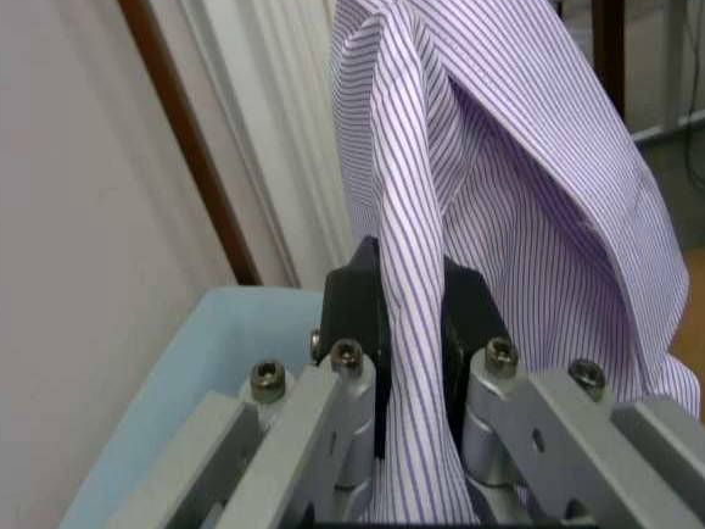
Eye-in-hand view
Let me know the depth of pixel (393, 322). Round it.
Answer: roughly 0.11 m
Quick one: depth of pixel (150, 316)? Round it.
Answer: roughly 0.71 m
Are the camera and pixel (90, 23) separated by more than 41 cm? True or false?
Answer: true
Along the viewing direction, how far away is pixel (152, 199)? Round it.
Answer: roughly 0.76 m
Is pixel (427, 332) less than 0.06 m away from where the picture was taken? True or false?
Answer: false
